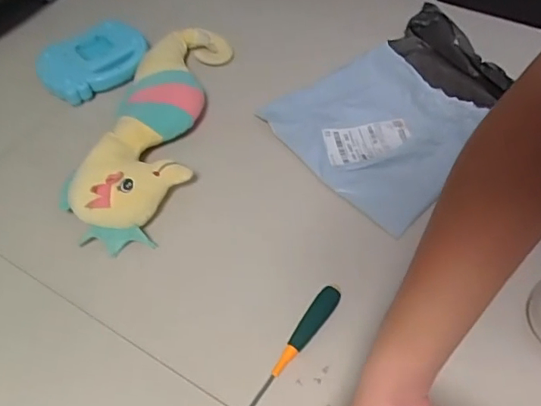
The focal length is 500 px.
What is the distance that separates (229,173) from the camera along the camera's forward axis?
2.404 feet

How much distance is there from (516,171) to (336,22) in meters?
0.908

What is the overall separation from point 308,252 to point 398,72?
0.336m

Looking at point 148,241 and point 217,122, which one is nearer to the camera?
point 148,241

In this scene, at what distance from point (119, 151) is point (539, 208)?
533 mm

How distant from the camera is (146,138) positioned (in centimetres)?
72.4

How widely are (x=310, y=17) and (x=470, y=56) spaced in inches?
18.21

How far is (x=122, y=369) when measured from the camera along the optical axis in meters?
0.564

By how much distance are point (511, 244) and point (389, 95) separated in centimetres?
46.6

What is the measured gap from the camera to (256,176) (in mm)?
731

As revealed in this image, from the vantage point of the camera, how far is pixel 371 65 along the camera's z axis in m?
0.826

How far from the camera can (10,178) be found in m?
0.741

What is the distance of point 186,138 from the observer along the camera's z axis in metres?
0.753

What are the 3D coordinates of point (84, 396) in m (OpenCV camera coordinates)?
(-0.203, 0.211, 0.550)

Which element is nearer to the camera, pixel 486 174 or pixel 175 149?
pixel 486 174

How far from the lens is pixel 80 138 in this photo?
2.536ft

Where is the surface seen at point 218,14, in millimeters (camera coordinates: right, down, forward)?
(-124, -451, 1203)

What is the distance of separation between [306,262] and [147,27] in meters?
0.810

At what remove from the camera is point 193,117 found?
0.761 meters

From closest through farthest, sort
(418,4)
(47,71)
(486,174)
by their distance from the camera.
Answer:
(486,174) < (47,71) < (418,4)

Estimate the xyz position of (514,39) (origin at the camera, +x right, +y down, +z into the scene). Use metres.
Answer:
(0.498, -0.335, 1.030)

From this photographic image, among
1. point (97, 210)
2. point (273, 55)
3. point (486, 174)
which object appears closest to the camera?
point (486, 174)

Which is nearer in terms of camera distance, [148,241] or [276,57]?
[148,241]
